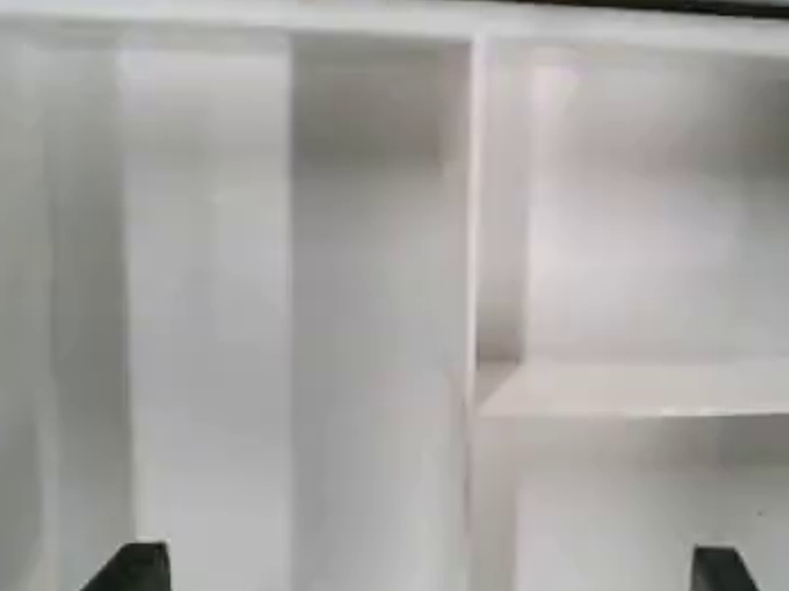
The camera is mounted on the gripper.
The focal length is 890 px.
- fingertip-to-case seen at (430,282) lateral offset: left: 0.3 centimeters
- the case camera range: 18.6 centimeters
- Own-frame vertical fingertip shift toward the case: up
